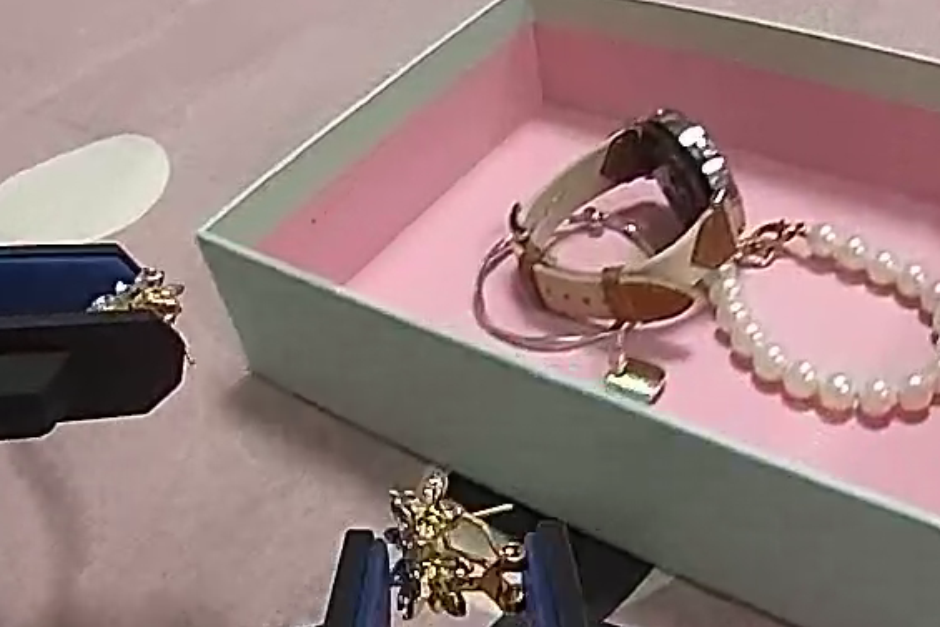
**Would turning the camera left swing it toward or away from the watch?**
Away from

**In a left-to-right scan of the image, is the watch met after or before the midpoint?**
After

